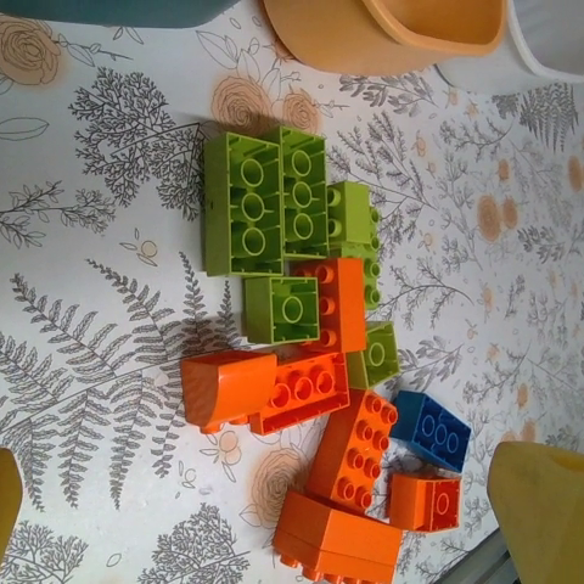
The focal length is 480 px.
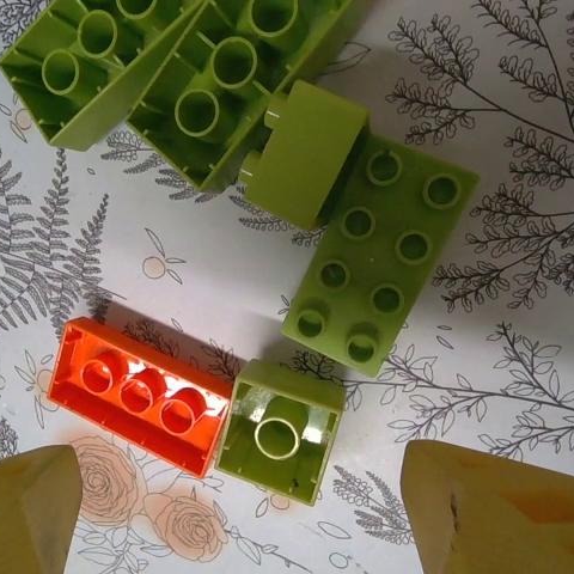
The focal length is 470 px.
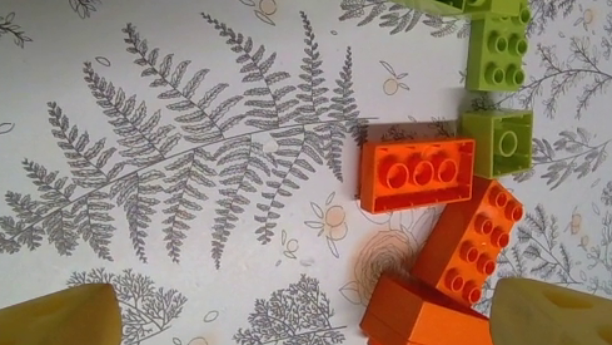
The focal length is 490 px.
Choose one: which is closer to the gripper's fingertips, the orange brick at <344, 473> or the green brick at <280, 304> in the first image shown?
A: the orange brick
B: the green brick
B

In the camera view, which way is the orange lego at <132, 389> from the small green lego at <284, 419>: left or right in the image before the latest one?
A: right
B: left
B

